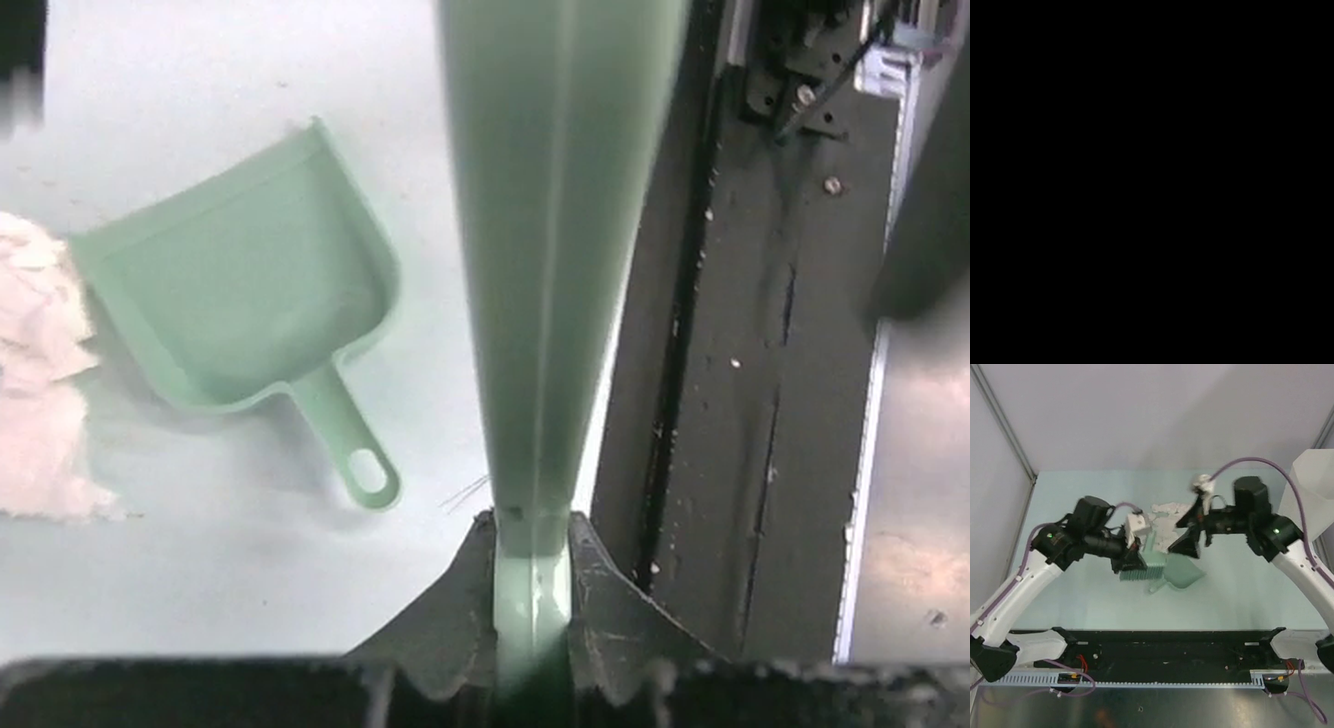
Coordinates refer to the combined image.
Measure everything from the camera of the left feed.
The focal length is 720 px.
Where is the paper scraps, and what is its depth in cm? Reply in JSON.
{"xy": [15, 372], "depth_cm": 36.0}
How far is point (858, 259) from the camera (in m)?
0.446
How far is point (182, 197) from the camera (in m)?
0.381
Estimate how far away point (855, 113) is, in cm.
45.4
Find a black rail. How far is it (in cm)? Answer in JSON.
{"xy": [722, 353], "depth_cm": 42.7}
